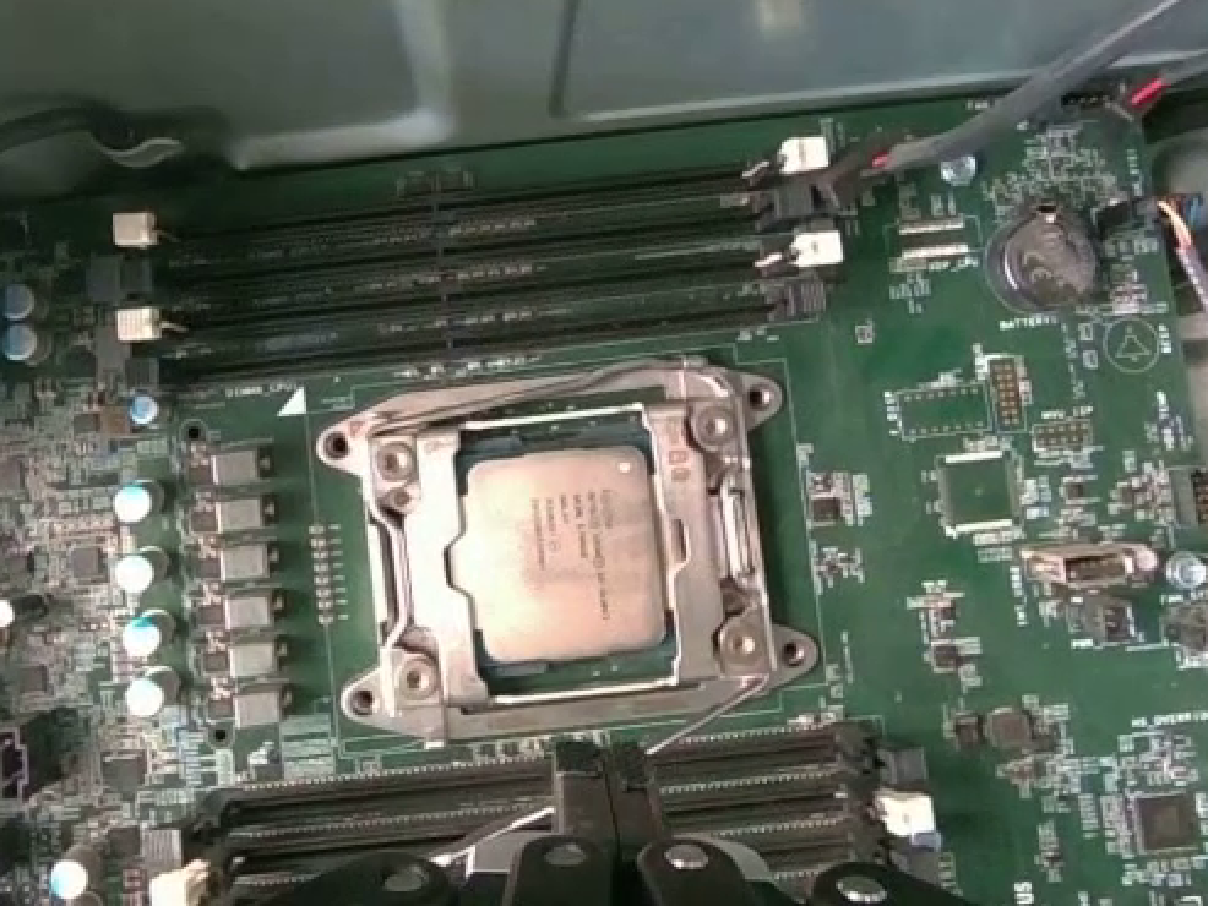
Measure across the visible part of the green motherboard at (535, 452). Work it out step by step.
Actual size ≈ 14.4 cm
Opposite edges: (535, 145), (535, 801)
Size in pixels = 801 - 145 = 656 px
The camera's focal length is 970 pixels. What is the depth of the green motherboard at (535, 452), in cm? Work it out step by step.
Depth = focal length * actual size / size in pixels = 970 * 14.4 / 656 = 21.3 cm
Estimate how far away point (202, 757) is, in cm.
21.1
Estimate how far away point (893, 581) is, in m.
0.212
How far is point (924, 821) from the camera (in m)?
0.189
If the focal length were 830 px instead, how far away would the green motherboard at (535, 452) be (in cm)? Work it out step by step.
Depth = focal length * actual size / size in pixels = 830 * 14.4 / 656 = 18.2 cm
